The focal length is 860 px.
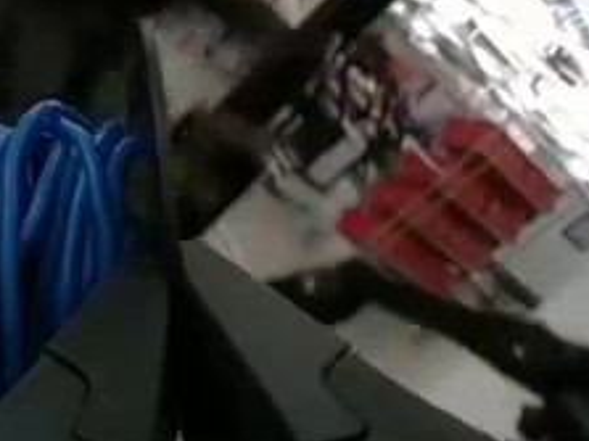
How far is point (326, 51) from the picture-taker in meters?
0.73

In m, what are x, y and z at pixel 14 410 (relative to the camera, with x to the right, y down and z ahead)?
(-0.021, 0.014, 0.062)

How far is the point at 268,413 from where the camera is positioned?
69 millimetres

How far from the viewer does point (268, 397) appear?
0.07m

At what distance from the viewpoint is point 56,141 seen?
110 mm

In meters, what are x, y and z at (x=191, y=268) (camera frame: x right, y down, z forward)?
(-0.011, 0.005, 0.095)

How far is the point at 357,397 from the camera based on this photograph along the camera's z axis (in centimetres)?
7.0

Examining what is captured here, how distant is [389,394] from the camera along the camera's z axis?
7.1 centimetres

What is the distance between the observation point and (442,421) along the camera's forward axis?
0.07 m

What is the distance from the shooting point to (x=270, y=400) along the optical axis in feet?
0.23

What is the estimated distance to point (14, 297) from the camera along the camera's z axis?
0.339 ft

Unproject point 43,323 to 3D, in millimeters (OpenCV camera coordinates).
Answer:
(-32, 13, 106)
